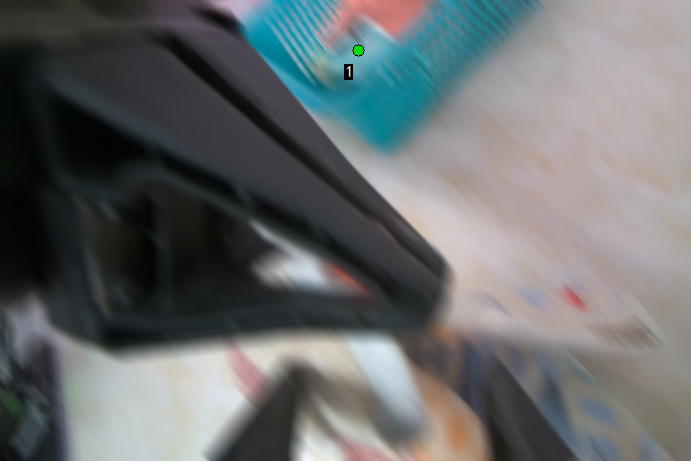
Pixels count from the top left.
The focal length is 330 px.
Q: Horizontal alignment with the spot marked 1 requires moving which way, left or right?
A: Left.
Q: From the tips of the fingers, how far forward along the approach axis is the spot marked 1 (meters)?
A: 0.38 meters.
